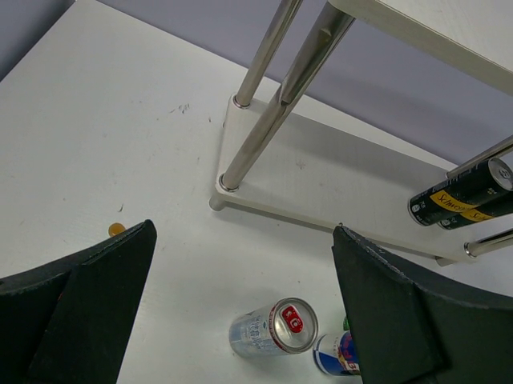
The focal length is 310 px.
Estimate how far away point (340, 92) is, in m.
0.67
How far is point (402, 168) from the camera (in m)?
0.59
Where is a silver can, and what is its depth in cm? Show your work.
Position in the image: (280, 328)
Edges: (271, 305), (275, 355)
Size in the image = sqrt((275 - 271)^2 + (355 - 305)^2) = 50 px
Actual size: about 5.1 cm
Depth = focal length * actual size / size in the image = 310 * 5.1 / 50 = 31.6 cm
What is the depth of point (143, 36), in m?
0.59
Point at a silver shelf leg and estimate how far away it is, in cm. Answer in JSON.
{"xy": [332, 24], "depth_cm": 22.4}
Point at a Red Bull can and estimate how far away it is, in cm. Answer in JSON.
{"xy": [335, 358], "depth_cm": 39.1}
